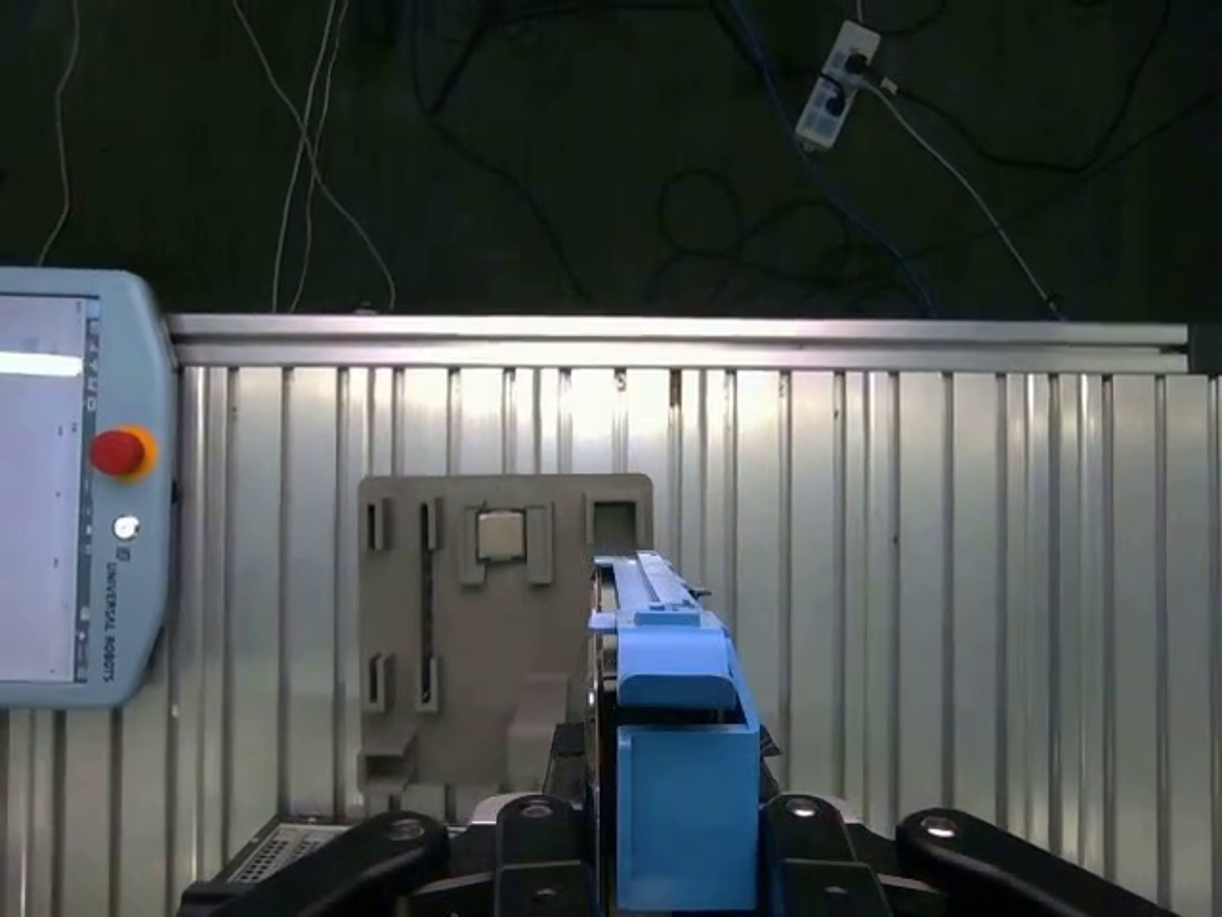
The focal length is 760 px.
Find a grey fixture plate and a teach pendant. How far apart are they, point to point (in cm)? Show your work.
Grey fixture plate: pixel (487, 633), depth ≈ 53.4 cm
Teach pendant: pixel (67, 497), depth ≈ 50.8 cm
Offset across the image ≈ 29.8 cm
Depth offset = 53.4 - 50.8 = 2.6 cm
Total distance = √(offset across the image² + depth offset²) = √(29.8² + 2.6²) = 29.9 cm
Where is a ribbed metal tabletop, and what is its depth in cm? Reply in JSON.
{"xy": [955, 575], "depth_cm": 55.3}
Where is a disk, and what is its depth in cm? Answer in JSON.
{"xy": [669, 698], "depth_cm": 11.1}
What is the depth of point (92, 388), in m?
0.51
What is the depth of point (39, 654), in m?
0.51
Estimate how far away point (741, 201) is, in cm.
139.5
